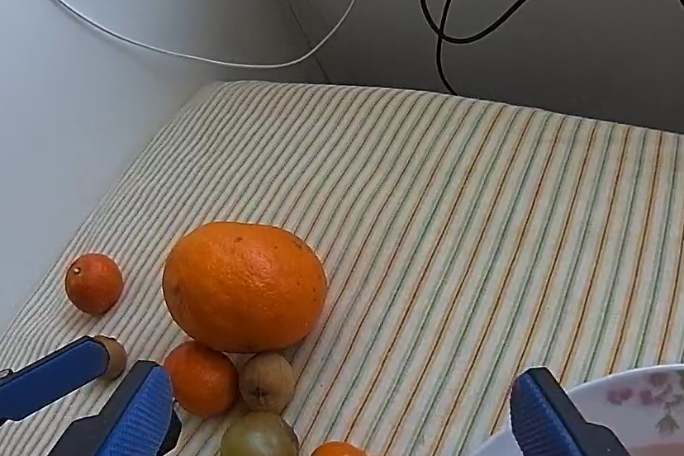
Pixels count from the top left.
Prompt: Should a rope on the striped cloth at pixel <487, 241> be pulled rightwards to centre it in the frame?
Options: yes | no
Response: no

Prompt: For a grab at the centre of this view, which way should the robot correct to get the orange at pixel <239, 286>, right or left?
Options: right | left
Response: left

